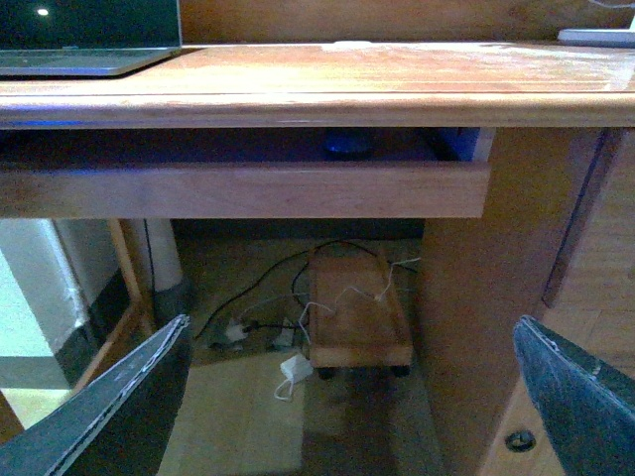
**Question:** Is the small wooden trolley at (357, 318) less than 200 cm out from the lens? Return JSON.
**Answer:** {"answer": true}

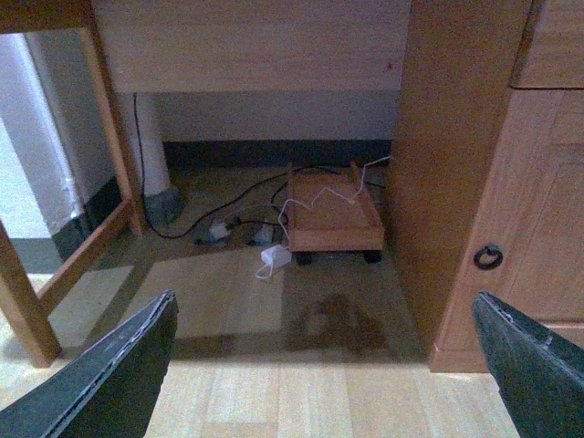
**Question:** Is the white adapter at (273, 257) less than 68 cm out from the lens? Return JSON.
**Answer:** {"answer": false}

